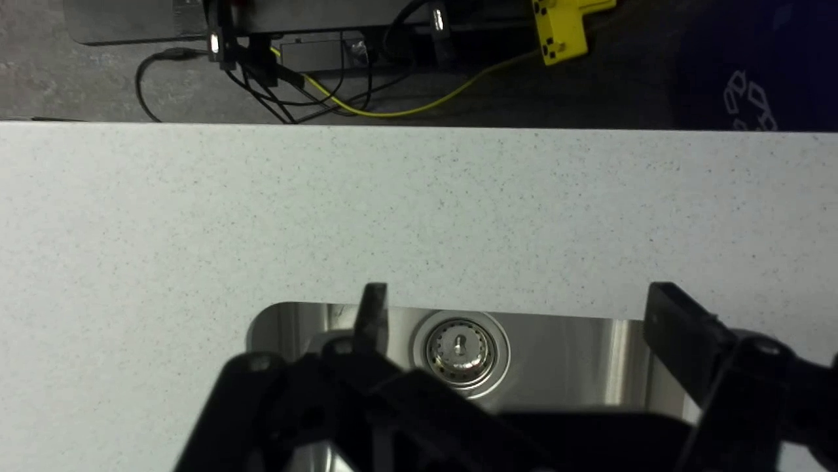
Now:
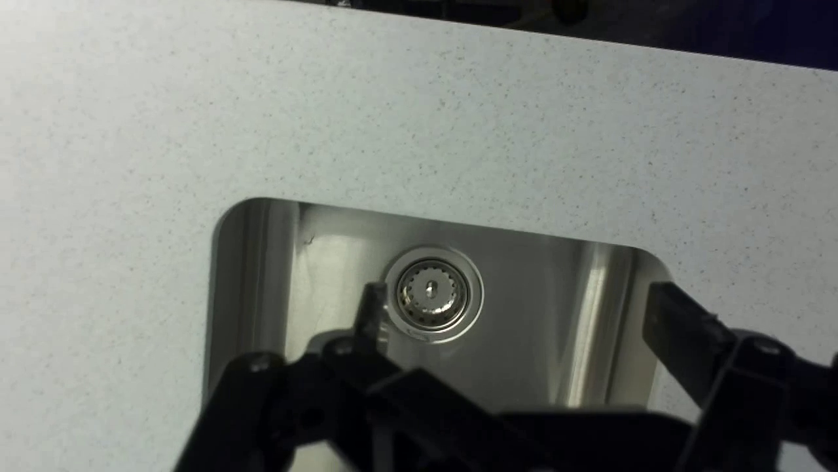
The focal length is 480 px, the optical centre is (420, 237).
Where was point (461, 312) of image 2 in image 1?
[490, 366]
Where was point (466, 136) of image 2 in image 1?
[467, 230]
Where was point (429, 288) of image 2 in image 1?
[458, 345]
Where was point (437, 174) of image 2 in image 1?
[444, 267]
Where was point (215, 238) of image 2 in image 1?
[249, 340]
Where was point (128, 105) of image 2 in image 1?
[162, 231]
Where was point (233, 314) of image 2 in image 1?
hidden
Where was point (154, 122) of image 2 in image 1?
[186, 244]
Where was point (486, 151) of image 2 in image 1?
[488, 243]
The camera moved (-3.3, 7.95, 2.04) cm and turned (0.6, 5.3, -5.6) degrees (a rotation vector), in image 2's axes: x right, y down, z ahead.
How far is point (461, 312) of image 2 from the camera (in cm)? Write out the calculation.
Match in image 1: (490, 366)
Lens distortion: small
Without the rotation = (490, 366) rotated by (-0.6, -5.3, 5.6) degrees = (432, 374)
Disparity in y = 374 - 312 = 62 px
Pixels from centre = 374 - 237 = 137 px
Depth = (focal length · move down - pixels from centre · move ahead) / disparity = (480 · 7.95 - 137 · 2.04) / 62 = (3816 - 279.48) / 62 = 3536.52 / 62 = 57.0 cm
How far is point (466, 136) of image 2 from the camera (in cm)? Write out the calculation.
Match in image 1: (467, 230)
Lens distortion: small
Without the rotation = (467, 230) rotated by (-0.6, -5.3, 5.6) degrees = (423, 237)
Disparity in y = 237 - 136 = 101 px
Pixels from centre = 237 - 237 = 0 px
Depth = (focal length · move down - pixels from centre · move ahead) / disparity = (480 · 7.95 - 0 · 2.04) / 101 = (3816 - 0) / 101 = 3816 / 101 = 37.8 cm
